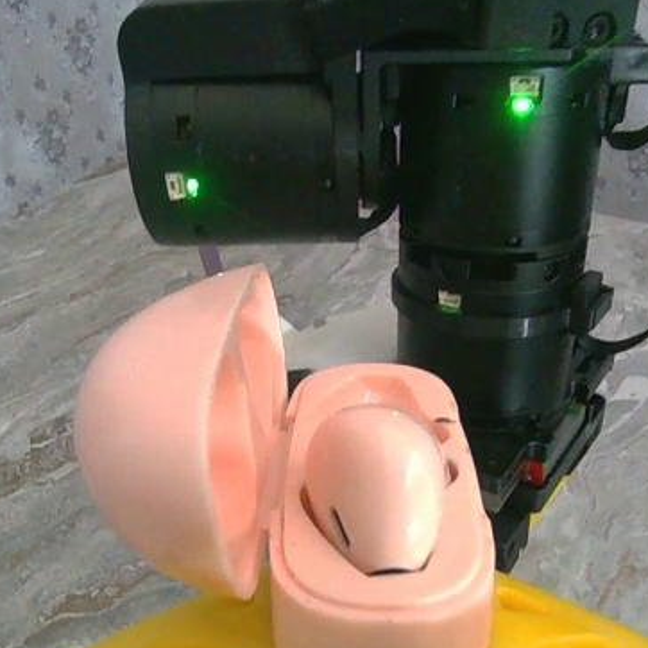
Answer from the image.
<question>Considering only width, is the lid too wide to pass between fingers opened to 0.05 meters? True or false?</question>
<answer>false</answer>
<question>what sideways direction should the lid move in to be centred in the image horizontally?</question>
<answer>right</answer>
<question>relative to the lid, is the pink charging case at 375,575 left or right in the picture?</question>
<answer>right</answer>
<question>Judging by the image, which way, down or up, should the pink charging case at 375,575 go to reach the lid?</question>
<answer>up</answer>
